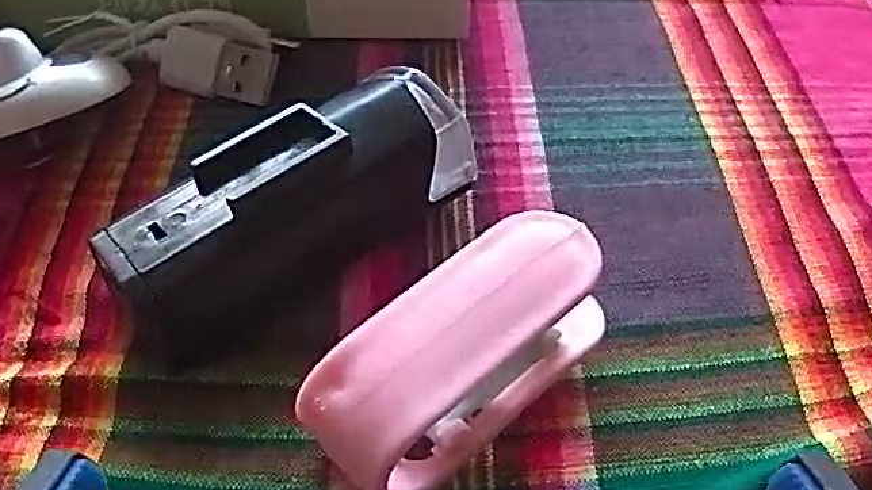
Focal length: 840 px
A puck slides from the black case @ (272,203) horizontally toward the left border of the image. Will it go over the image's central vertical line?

no

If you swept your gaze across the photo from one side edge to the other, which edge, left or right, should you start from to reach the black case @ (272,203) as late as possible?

right

